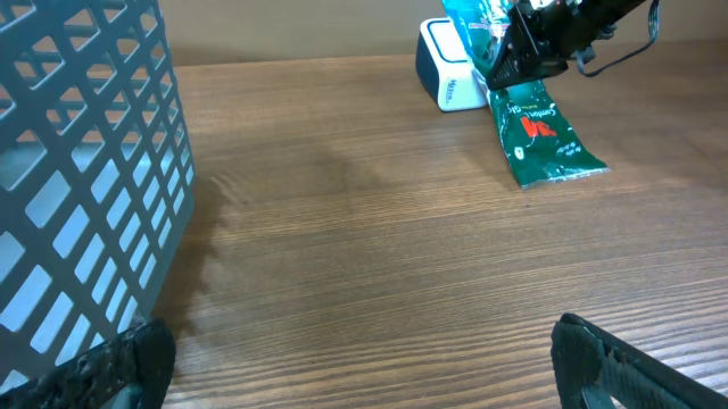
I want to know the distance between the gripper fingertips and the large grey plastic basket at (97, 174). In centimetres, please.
17.7
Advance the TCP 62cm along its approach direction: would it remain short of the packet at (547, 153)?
No
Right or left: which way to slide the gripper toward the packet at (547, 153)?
right
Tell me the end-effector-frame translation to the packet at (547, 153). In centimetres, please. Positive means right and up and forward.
22.4, -7.0, 36.4
